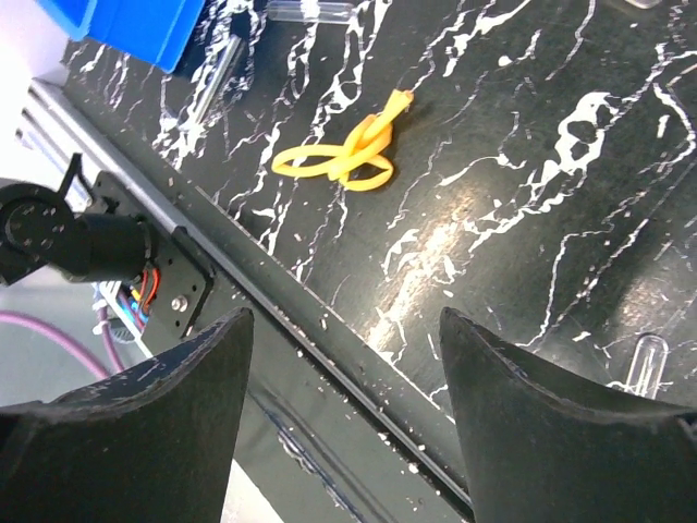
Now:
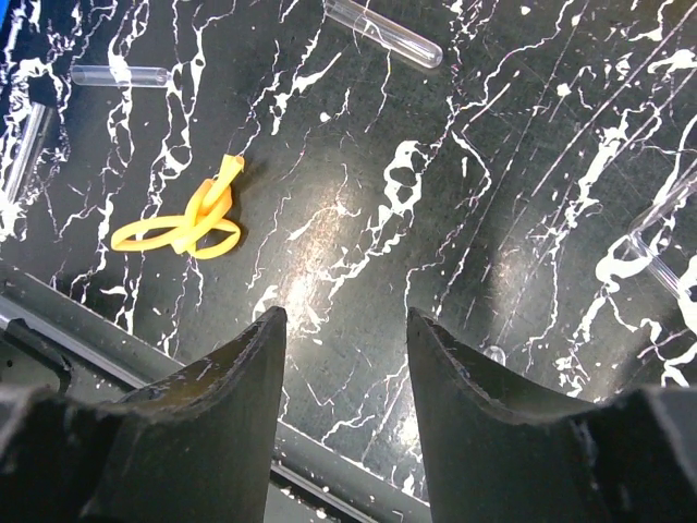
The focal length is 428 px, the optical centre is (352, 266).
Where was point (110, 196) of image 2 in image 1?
[278, 125]
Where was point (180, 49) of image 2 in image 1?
out of view
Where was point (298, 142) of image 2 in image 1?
[470, 85]
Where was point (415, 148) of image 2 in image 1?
[604, 101]
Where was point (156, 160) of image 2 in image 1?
[325, 94]
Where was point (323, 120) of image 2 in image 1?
[502, 64]
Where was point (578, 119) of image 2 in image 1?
out of view
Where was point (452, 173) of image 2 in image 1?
[644, 133]
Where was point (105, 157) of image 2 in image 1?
[280, 88]
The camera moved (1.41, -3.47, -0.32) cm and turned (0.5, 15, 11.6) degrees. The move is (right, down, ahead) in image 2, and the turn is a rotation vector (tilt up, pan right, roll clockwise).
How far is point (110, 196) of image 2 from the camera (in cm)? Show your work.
Match in image 1: (278, 125)
Lens distortion: small
With the camera's turn undone = (278, 125) rotated by (-0.5, -15, -11.6) degrees = (125, 147)
Disparity in y = 147 - 196 = -49 px
Pixels from centre = 147 - 266 = -119 px
Depth = (focal length × move down - pixels from centre × move ahead) / disparity = (428 × (-3.47) - (-119) × (-0.32)) / (-49) = (-1485.16 - 38.08) / (-49) = -1523.24 / (-49) = 31.1 cm
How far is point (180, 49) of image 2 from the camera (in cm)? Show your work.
Match in image 1: out of view, so can't triangulate
Depth ≈ 28.6 cm
